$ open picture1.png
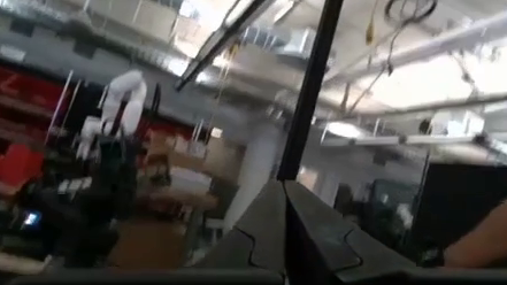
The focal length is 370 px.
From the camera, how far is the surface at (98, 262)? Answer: The camera is 0.73 metres from the surface at (98, 262).
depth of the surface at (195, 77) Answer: It's roughly 4.97 metres from the lens.
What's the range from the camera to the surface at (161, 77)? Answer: Maybe 5.02 metres.
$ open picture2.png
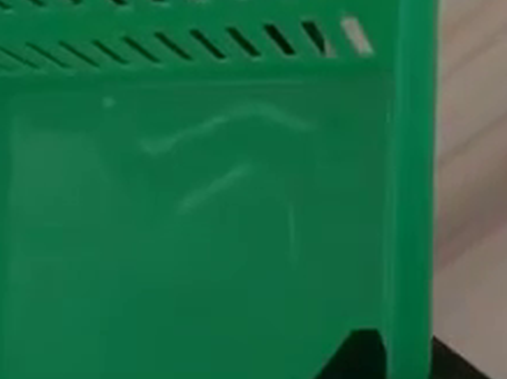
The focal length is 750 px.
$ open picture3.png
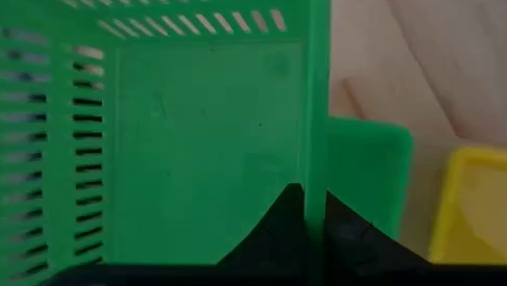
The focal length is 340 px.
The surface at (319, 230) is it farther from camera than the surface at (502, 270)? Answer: yep
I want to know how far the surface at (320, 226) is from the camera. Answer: Roughly 0.08 metres from the viewpoint.
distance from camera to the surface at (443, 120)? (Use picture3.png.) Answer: The camera is 0.34 metres from the surface at (443, 120).
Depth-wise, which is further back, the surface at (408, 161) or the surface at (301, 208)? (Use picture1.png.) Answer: The more distant is the surface at (408, 161).
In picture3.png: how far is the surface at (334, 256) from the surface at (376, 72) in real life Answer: Roughly 0.33 metres in a straight line.
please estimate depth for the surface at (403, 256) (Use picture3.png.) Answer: 0.06 metres.
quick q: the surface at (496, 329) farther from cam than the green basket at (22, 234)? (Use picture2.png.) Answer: yep
